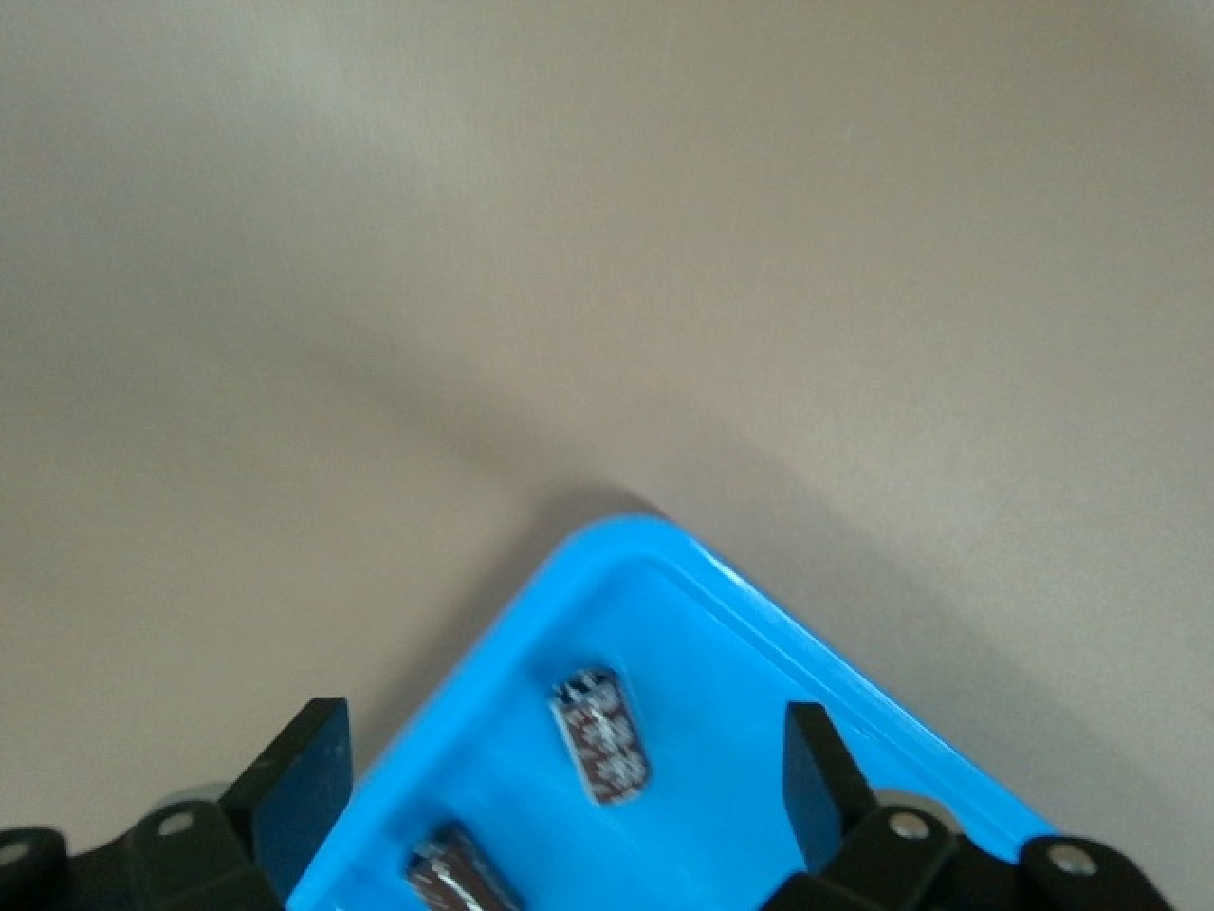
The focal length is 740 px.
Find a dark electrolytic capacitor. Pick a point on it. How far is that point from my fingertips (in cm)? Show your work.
Where the fingertips would meet: pixel (566, 741), depth ≈ 16.4 cm
Dark electrolytic capacitor: pixel (592, 712), depth ≈ 28.4 cm
Forward = object depth − fingertip depth = 28.4 − 16.4 = 12.0 cm
Right of the fingertips ≈ 0.2 cm
Down from the fingertips ≈ 3.4 cm
Total distance = √(forward² + right² + down²) = √(12.0² + 0.2² + 3.4²) = 12.5 cm
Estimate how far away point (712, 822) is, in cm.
32.3
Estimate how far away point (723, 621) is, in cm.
30.5
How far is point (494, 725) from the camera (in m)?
0.314
